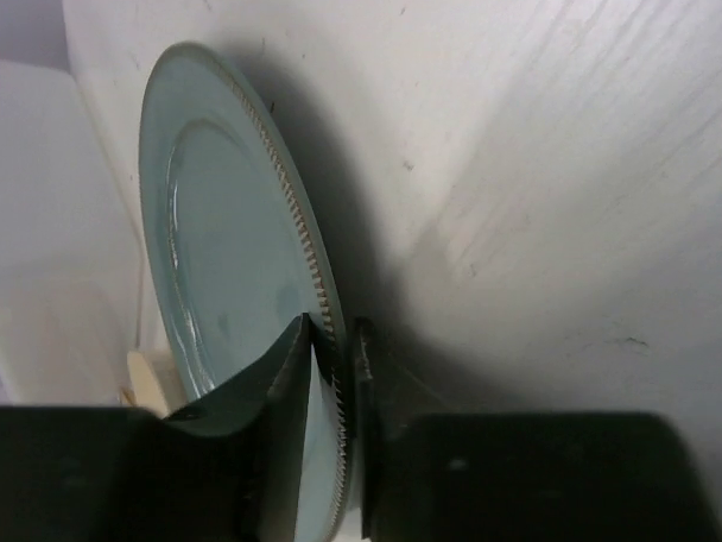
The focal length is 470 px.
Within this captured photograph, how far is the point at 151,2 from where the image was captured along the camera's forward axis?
0.812ft

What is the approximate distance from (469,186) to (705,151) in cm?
4.4

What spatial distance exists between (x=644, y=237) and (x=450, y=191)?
4.3 cm

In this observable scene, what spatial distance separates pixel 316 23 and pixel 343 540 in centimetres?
19.6

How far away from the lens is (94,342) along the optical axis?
0.473m

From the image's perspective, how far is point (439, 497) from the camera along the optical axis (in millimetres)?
31

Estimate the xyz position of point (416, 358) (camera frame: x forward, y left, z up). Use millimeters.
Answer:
(131, -16, -25)

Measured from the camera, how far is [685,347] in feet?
0.245

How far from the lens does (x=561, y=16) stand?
8.0cm

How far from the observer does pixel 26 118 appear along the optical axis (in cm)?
40.6

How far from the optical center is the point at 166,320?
0.282m

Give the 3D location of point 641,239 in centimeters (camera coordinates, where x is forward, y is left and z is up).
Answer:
(7.7, -4.6, 0.5)

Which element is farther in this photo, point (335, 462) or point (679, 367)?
point (335, 462)

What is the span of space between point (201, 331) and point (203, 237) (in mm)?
65

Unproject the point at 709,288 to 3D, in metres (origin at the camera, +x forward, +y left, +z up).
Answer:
(0.070, -0.053, -0.003)

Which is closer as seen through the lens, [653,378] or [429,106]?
[653,378]

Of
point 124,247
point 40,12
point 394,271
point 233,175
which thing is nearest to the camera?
point 394,271

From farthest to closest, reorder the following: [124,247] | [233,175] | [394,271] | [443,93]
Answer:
[124,247], [233,175], [394,271], [443,93]

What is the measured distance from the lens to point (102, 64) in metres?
0.374

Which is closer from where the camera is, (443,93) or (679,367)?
(679,367)

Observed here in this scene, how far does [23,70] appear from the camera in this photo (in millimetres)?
441

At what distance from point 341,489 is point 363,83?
0.116m

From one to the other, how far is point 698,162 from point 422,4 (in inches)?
2.62
